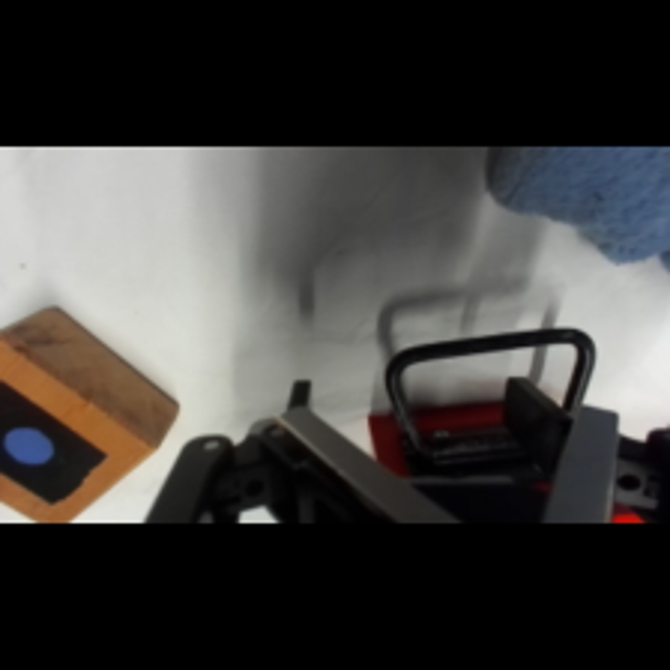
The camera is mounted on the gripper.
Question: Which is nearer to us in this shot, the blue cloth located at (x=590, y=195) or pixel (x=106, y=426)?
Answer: the blue cloth located at (x=590, y=195)

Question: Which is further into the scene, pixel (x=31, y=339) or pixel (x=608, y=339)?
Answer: pixel (x=608, y=339)

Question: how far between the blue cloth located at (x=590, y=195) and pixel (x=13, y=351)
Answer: 25.8 centimeters

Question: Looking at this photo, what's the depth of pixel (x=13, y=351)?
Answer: 16.3 centimeters

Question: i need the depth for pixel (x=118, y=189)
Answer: 17.3 centimeters

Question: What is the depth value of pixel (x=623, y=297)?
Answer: 20.8 centimeters

